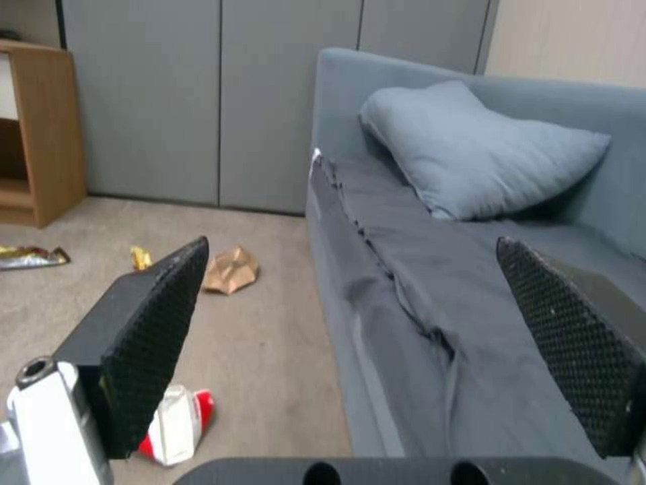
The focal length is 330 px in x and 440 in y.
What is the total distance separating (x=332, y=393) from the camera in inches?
29.34

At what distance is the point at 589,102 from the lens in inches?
33.41

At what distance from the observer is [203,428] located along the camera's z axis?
2.032 feet

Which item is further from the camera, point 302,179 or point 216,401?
point 302,179

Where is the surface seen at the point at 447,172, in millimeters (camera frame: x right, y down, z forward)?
(296, -126, 788)

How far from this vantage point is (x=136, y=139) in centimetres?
139.1

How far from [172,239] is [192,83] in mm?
507

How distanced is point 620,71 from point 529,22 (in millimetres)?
424

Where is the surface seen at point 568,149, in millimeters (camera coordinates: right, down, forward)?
(605, -172, 804)

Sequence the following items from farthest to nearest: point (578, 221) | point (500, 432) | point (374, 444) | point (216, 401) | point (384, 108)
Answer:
point (384, 108), point (578, 221), point (216, 401), point (374, 444), point (500, 432)

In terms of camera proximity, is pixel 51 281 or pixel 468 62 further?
pixel 468 62

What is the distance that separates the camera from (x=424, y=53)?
57.77 inches

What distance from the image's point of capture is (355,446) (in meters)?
0.620

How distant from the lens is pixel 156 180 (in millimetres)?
1458

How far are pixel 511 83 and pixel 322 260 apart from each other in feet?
2.746

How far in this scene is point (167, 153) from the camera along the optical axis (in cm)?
143.1

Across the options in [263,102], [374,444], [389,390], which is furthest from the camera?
[263,102]

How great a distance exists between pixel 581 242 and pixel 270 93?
1.167m

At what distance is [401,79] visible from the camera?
128.9 centimetres

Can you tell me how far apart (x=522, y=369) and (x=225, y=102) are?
4.404ft

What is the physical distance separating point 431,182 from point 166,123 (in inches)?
44.76

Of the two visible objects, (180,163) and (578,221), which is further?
(180,163)

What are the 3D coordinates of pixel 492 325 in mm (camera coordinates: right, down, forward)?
(216, 80, 418)
